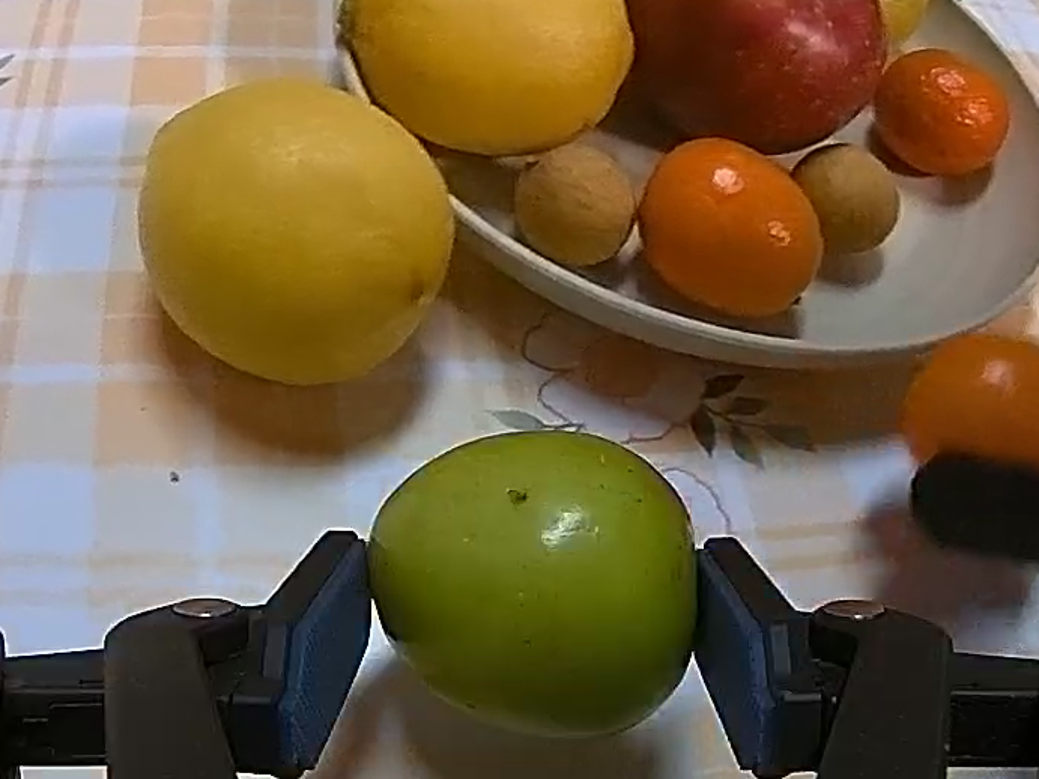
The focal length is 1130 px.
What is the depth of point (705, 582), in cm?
13.8
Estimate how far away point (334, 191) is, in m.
0.191
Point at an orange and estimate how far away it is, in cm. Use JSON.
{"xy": [1006, 405], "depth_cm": 18.5}
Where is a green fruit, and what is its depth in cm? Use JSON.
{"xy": [531, 576], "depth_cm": 13.2}
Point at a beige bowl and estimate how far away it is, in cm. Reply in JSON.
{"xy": [937, 283], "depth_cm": 26.8}
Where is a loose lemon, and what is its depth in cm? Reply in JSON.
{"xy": [290, 230], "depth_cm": 18.8}
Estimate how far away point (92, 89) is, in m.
0.267
